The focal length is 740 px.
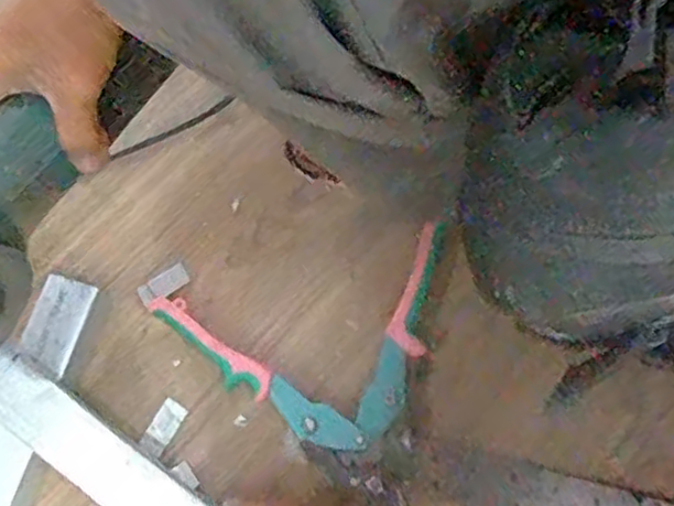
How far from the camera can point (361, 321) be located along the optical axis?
0.527 metres

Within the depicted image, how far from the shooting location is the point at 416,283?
1.688 feet

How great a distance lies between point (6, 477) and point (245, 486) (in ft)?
0.492

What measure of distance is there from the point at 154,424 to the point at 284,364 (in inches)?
3.79

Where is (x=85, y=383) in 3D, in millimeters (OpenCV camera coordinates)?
(-175, 89, 505)

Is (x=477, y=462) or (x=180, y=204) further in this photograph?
(x=180, y=204)

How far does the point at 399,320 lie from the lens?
0.508 m

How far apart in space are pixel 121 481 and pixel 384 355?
0.185 meters

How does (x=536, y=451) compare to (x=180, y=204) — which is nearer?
(x=536, y=451)

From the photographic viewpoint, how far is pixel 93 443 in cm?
42.7

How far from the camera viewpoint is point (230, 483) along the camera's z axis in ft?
1.614

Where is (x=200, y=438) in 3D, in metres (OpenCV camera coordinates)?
(-0.093, 0.124, 0.501)

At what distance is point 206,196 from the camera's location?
0.558 m

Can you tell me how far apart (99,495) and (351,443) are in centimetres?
15.5

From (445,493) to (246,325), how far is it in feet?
0.563

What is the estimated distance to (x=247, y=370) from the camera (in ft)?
1.628

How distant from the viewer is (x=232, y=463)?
498mm

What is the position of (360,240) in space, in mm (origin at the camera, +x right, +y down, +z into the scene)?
(16, -10, 544)

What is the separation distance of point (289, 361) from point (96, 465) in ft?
0.487

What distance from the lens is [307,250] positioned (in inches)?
21.42
